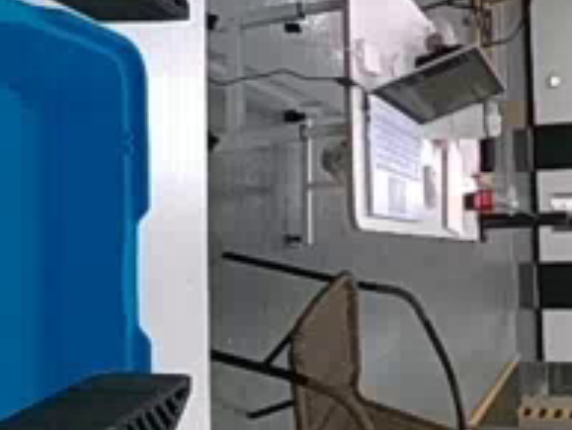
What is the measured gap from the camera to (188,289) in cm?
63.8

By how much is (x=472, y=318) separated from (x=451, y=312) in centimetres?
84.3

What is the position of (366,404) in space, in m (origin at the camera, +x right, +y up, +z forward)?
(0.238, -0.553, 1.888)

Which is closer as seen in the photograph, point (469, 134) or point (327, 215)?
point (469, 134)

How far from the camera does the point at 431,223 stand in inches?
63.57

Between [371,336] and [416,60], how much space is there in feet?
7.398

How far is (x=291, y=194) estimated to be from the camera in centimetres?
248.5

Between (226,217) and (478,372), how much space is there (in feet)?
14.548

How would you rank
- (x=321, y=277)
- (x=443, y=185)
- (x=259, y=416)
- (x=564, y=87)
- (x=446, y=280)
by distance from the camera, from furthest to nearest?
(x=564, y=87) > (x=446, y=280) > (x=259, y=416) > (x=321, y=277) > (x=443, y=185)

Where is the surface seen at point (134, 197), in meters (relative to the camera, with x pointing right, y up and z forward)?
(-0.100, 0.013, 0.471)

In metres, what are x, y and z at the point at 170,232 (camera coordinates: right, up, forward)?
(-0.100, -0.015, 0.617)

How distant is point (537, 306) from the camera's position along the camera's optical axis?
9.119m

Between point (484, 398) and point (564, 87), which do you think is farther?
point (564, 87)

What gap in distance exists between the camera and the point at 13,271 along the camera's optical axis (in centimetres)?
47.1

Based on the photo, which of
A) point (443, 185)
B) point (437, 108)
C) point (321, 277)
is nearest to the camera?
point (437, 108)

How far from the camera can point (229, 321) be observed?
210.7 cm

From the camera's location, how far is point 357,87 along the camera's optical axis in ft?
3.908

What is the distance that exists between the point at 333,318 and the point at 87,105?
4.446 ft

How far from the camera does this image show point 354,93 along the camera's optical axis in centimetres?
118.6

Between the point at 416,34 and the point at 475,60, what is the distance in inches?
15.93

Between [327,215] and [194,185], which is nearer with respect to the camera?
[194,185]

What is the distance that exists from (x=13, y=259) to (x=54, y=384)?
88mm

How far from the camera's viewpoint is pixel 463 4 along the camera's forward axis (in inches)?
187.53
